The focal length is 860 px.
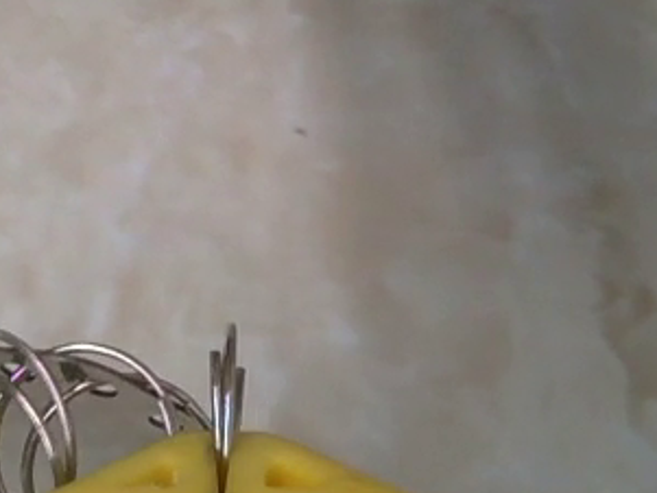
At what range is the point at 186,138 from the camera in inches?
10.73

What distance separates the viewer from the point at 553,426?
26.3 centimetres

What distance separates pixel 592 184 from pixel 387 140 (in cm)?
7.0

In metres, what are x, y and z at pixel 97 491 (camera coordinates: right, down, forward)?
(-0.021, 0.022, 0.077)

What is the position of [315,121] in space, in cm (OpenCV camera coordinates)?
(-0.5, -4.2, 28.5)

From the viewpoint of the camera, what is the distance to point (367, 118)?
29.0cm

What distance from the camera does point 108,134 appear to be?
0.27m

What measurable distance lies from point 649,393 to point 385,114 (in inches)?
4.61

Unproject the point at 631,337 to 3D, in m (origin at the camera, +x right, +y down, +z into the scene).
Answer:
(0.092, 0.027, 0.279)

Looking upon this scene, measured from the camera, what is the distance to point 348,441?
0.814 ft

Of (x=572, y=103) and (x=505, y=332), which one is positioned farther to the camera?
(x=572, y=103)

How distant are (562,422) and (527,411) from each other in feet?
0.03

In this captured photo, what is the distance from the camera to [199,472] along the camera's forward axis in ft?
0.27

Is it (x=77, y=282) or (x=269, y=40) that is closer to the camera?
(x=77, y=282)

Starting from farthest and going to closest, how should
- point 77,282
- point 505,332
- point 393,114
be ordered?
1. point 393,114
2. point 505,332
3. point 77,282

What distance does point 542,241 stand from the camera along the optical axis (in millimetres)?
286

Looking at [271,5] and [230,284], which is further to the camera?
[271,5]

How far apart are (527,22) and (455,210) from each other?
8.6cm

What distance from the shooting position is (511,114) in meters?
0.30

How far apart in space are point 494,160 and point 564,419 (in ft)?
0.28

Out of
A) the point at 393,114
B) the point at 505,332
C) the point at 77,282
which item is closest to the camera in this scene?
the point at 77,282

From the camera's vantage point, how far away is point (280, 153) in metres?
0.28

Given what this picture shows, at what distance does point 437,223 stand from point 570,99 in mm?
74
